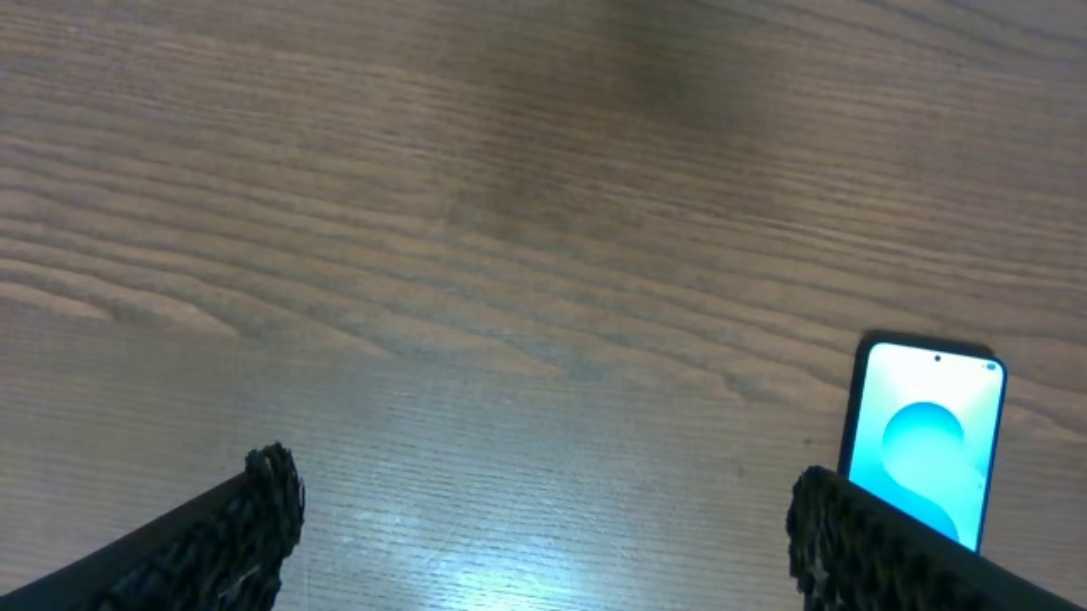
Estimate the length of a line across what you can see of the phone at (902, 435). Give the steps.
Real size ≈ 7.4 cm
Edges: (846, 427), (993, 450)
Size in the image = √((993 − 846)² + (450 − 427)²) = 149 px
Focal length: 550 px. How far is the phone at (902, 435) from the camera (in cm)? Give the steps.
Depth = focal length × real size / size in the image = 550 × 7.4 / 149 = 27.3 cm
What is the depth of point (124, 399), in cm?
26.2
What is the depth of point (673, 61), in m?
0.278
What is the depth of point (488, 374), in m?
0.272
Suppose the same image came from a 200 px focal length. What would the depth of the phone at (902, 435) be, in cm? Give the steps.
Depth = focal length × real size / size in the image = 200 × 7.4 / 149 = 9.9 cm
